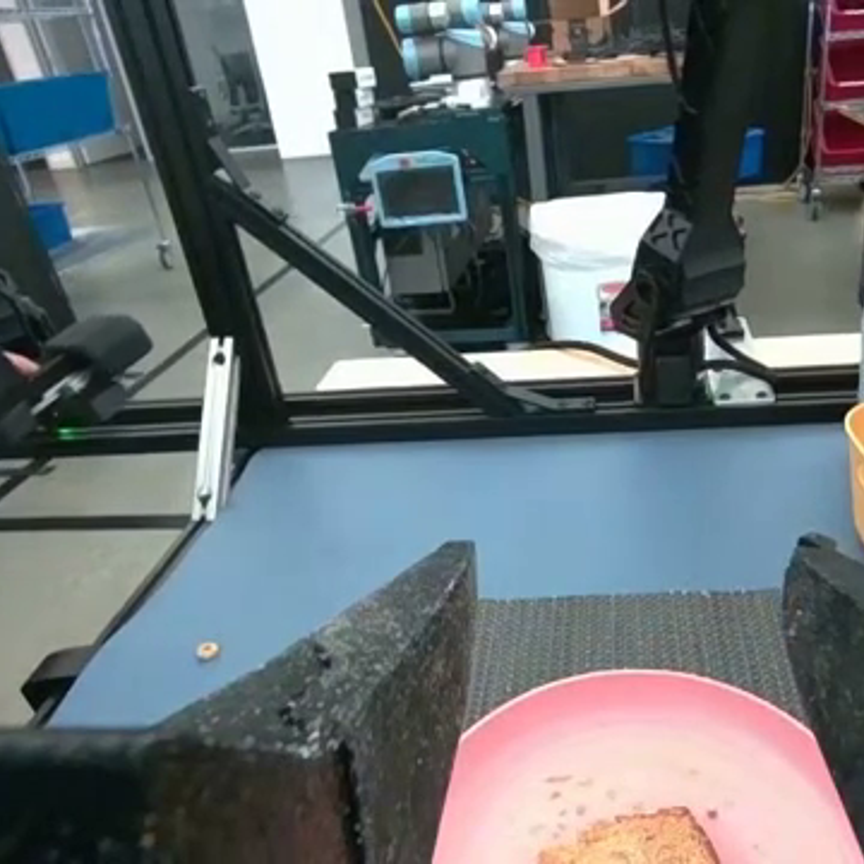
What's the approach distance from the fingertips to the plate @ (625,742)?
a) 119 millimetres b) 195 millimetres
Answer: b
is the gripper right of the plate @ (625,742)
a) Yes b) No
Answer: b
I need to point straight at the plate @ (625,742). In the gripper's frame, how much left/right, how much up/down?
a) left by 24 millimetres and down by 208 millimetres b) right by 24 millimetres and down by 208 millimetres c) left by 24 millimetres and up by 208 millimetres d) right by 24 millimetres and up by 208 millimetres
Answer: b
